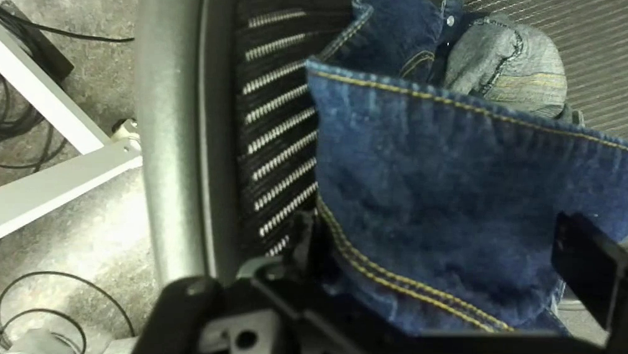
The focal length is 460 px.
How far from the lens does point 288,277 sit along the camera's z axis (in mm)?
115

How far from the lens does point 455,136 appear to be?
12.9cm

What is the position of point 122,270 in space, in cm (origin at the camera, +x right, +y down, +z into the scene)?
(-49.8, 24.5, 123.8)

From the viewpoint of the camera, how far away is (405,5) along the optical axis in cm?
28.1

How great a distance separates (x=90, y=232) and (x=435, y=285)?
4.057 feet

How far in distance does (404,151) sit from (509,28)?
0.303 metres

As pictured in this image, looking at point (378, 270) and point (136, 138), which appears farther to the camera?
point (136, 138)

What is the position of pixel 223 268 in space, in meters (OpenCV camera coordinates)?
(-0.029, 0.030, 0.151)

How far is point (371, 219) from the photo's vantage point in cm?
14.0

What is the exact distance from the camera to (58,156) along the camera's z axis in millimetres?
1164

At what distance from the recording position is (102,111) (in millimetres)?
1125

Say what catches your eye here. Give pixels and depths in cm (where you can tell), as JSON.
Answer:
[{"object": "denim", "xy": [462, 168]}, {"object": "white metal leg", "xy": [39, 205], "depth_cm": 69.6}]

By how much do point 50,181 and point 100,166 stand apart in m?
0.141

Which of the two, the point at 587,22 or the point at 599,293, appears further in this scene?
the point at 587,22

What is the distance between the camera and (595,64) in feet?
1.981

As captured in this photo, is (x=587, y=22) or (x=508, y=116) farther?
(x=587, y=22)

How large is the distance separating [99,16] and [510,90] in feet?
3.187

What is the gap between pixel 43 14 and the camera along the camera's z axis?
3.535 ft
